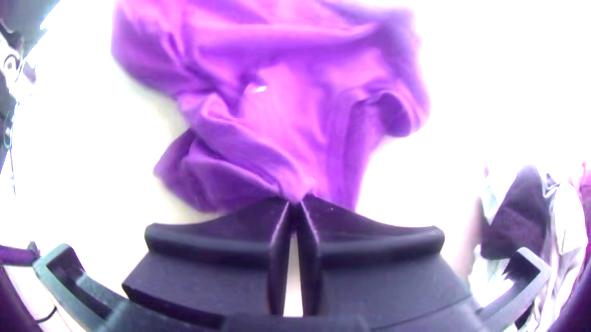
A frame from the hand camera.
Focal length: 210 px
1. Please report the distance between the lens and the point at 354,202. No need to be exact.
about 0.15 m
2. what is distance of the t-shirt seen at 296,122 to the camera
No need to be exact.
about 0.17 m
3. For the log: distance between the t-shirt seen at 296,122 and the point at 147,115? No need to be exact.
about 0.15 m
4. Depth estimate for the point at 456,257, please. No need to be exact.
about 0.18 m
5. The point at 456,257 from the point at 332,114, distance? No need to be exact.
about 0.24 m
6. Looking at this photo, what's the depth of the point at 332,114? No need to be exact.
about 0.18 m
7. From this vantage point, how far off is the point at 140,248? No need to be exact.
about 0.13 m
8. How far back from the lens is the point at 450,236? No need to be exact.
about 0.19 m
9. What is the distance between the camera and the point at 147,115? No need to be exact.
about 0.18 m
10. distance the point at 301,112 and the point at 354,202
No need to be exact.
about 0.08 m
